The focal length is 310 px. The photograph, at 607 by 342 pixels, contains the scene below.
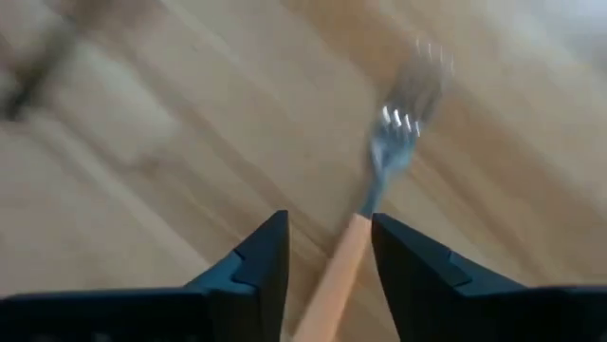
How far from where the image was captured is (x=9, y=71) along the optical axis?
0.17 metres

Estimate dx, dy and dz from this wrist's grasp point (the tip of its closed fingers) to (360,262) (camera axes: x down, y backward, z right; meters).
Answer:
(0.031, -0.059, 0.018)

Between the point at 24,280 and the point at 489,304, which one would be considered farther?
the point at 24,280

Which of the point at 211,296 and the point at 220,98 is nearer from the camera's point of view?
the point at 211,296

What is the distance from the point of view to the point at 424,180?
6.77 inches

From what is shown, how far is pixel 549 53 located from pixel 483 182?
0.09 m

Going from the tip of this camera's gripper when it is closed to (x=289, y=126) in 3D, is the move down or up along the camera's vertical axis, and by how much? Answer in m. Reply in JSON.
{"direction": "up", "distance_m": 0.043}

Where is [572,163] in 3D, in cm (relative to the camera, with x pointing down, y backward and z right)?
(-0.4, -17.4, 15.0)

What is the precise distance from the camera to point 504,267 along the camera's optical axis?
16.9 cm

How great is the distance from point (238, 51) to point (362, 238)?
0.13 meters

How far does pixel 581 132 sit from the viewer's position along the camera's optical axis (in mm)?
176

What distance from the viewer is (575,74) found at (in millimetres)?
179

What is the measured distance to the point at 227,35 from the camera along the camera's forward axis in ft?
0.58

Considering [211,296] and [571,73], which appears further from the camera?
[571,73]

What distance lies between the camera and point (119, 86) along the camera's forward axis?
17.2 cm

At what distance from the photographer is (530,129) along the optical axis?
0.576 ft

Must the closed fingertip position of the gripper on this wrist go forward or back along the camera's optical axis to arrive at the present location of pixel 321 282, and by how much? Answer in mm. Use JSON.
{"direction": "forward", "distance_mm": 57}

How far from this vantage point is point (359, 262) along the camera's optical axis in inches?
6.62

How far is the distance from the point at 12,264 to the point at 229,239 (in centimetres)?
11.6

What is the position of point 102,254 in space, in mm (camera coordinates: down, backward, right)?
(45, -165, -111)

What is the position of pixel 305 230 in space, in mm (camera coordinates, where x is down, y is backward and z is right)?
(32, -168, -2)

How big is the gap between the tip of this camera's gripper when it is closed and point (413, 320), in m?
0.04

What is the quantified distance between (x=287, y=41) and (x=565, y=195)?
181 mm
